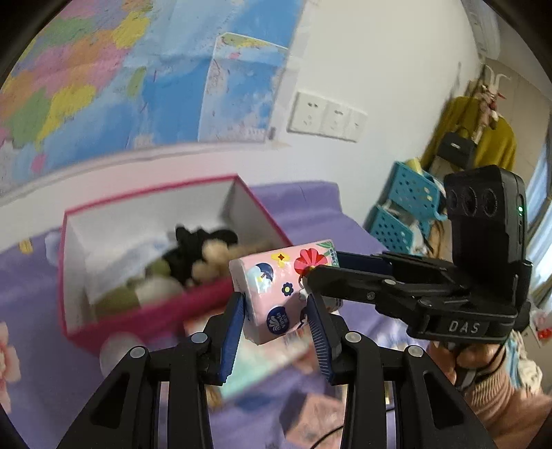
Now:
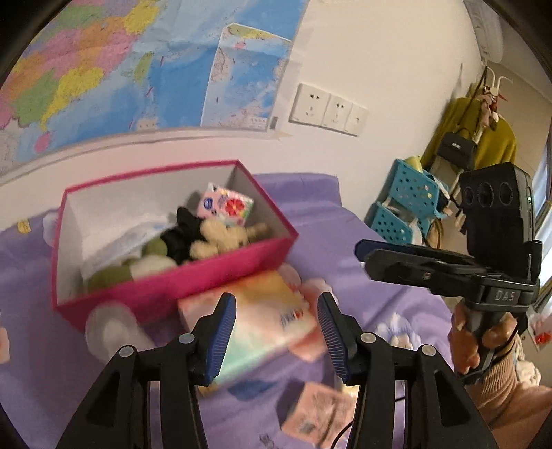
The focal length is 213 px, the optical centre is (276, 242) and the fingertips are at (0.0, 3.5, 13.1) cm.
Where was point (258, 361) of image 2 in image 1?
[262, 376]
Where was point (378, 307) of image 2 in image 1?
[377, 317]
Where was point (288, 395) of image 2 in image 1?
[291, 407]
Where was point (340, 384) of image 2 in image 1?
[340, 394]
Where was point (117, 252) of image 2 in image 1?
[121, 273]
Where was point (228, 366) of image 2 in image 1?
[234, 382]
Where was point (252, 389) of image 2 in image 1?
[256, 402]
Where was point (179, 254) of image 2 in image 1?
[182, 273]
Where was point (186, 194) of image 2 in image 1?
[185, 212]
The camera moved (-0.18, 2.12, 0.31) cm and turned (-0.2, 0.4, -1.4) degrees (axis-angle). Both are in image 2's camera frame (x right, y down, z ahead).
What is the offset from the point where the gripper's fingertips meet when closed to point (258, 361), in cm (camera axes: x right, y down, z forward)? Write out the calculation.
Same point in image 1: (262, 376)
Lens distortion: too large to triangulate
Estimated depth ≈ 18.4 cm
Right of the camera ≈ -1.7 cm
Down from the camera ≈ 11.6 cm
From the fingertips = (right, down, depth) - fingertips = (-1.7, 11.6, 18.4) - (0.0, 3.5, 13.1) = (-1.7, 8.1, 5.3) cm
Would closing now pinch that exact spot? no
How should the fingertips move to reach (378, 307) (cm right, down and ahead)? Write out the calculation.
Same point in image 1: (377, 317)
Lens distortion: too large to triangulate
Estimated depth ≈ 32.2 cm
Right of the camera ≈ 17.4 cm
Down from the camera ≈ 11.2 cm
From the fingertips = (right, down, depth) - fingertips = (17.4, 11.2, 32.2) - (0.0, 3.5, 13.1) = (17.4, 7.7, 19.1) cm
Would closing now pinch that exact spot? no
